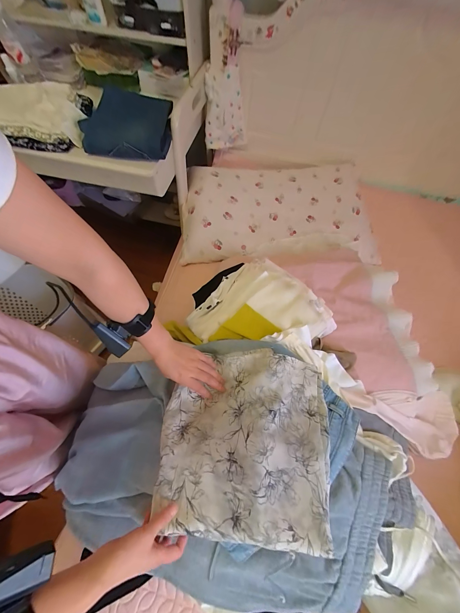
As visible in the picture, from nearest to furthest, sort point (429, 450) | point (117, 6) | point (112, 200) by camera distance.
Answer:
point (429, 450)
point (117, 6)
point (112, 200)

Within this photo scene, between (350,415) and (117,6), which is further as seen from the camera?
(117,6)

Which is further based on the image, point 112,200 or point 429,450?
point 112,200

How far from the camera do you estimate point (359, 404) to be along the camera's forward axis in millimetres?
542

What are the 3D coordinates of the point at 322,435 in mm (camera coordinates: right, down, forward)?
(165, 230, 445)

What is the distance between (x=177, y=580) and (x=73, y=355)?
515 mm

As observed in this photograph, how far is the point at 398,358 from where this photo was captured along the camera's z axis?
2.002 ft

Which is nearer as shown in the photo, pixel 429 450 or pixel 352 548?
pixel 352 548

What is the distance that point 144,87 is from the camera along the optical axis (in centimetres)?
89.8

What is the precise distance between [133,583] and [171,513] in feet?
1.009

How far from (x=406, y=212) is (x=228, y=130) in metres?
0.747

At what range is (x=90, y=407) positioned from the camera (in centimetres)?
62.1

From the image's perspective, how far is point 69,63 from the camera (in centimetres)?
87.3

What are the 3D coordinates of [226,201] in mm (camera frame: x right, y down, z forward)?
(-12, -381, 905)

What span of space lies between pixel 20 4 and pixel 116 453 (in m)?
1.503

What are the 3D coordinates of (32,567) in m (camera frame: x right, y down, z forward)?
(-0.200, 0.264, 0.253)

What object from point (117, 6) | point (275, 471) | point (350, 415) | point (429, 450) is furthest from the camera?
point (117, 6)

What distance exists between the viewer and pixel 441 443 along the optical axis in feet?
1.936

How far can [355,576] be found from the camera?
1.389ft

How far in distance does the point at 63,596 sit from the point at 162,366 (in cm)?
29.1

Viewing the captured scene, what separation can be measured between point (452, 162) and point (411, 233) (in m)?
0.571

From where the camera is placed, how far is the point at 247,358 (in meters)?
0.504

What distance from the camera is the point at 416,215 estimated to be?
35.89 inches
